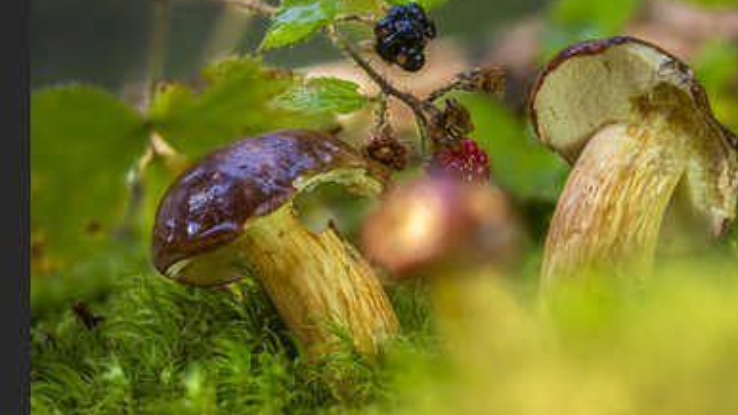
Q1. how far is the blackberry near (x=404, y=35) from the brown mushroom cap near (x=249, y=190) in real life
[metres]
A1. Around 0.058 metres.

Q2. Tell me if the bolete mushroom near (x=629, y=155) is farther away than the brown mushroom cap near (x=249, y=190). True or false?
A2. True.

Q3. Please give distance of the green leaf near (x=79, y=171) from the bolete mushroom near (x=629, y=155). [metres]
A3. Around 0.196 metres.

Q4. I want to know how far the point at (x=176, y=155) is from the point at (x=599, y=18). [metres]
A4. Around 0.232 metres.

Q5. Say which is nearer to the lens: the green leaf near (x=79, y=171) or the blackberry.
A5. The blackberry.

